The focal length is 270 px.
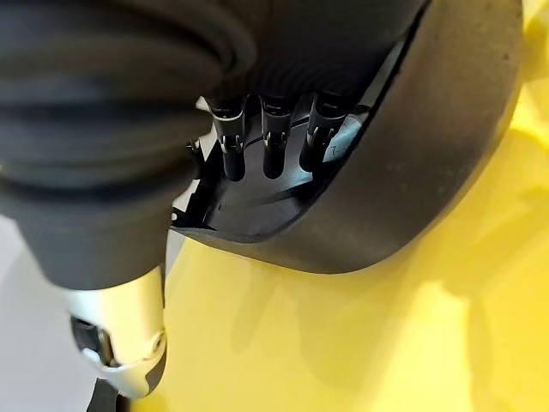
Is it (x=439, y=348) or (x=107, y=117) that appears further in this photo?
(x=439, y=348)

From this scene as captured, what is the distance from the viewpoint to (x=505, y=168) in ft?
0.442

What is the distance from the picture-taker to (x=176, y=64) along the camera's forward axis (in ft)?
0.154

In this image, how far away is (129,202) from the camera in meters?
0.053

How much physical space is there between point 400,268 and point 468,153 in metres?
0.079

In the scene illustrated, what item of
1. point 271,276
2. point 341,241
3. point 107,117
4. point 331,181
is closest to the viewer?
point 107,117

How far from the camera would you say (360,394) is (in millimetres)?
150

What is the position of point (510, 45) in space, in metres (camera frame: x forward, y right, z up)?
(0.083, 0.078, 0.055)

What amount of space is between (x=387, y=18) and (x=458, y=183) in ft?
0.228

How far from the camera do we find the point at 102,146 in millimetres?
45

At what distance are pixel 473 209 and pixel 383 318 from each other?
74 mm

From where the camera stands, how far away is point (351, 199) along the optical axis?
0.099 meters

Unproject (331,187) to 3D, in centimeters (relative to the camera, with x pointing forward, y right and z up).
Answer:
(9.5, 2.5, 1.1)

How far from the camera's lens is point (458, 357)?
4.82 inches

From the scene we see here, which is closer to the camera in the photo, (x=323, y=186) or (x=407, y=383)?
(x=323, y=186)

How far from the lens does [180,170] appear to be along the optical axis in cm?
6.0

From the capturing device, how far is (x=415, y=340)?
0.138 meters

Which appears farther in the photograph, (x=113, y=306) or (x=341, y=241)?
(x=341, y=241)

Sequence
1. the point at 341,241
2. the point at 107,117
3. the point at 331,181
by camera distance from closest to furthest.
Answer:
the point at 107,117 < the point at 331,181 < the point at 341,241

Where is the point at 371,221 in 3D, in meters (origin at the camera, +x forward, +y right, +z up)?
(0.107, 0.044, -0.001)

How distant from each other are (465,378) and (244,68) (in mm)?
151

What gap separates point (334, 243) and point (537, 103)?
0.426ft

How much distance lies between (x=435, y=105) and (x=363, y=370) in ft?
0.456
